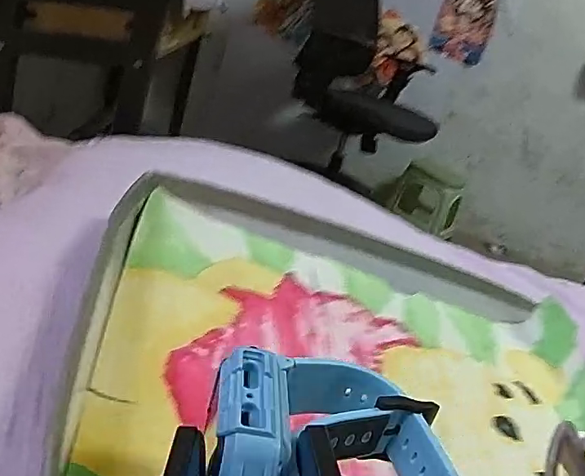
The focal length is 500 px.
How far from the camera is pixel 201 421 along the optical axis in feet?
0.653

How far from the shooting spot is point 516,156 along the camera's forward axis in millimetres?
2271

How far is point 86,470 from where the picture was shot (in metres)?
0.145

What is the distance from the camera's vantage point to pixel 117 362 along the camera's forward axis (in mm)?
209

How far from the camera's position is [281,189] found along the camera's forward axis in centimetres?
50.9

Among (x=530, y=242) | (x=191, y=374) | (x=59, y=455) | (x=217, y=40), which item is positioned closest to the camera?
(x=59, y=455)

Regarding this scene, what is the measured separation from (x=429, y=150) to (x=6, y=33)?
184.4cm

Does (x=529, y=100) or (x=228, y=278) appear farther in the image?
(x=529, y=100)

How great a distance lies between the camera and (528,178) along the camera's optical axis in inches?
91.37

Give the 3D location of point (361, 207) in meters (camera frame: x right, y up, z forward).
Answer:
(0.079, 0.035, 0.570)

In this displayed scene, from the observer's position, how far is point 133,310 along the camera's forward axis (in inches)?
9.47

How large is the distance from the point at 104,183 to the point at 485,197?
7.412 ft

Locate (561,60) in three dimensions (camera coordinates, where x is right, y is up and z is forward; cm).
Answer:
(129.3, 88.9, 207.0)

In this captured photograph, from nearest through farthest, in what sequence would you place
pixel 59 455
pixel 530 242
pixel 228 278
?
pixel 59 455 < pixel 228 278 < pixel 530 242

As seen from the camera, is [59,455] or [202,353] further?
[202,353]

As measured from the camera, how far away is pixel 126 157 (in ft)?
1.575

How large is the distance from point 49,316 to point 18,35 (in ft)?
2.885

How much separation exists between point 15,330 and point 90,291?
47mm

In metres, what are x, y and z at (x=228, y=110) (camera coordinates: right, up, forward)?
(-0.264, 0.552, 2.109)

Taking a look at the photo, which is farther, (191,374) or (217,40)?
(217,40)

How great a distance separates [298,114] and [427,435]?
6.863ft

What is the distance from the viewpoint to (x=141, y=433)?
0.600 ft

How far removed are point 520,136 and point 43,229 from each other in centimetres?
236.8
